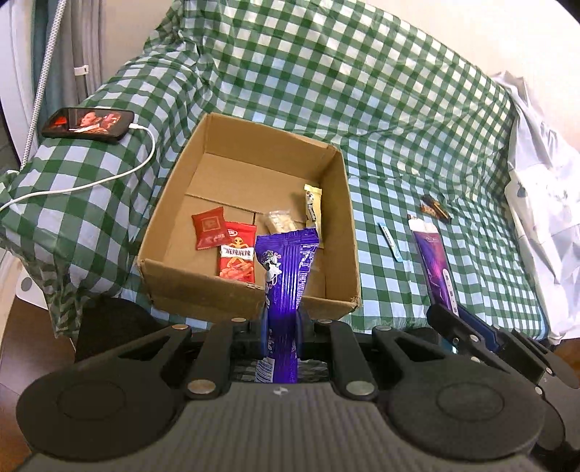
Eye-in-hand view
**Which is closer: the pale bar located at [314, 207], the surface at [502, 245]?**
pale bar located at [314, 207]

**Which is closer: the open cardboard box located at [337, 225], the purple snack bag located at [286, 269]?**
purple snack bag

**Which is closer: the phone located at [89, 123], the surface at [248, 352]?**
surface at [248, 352]

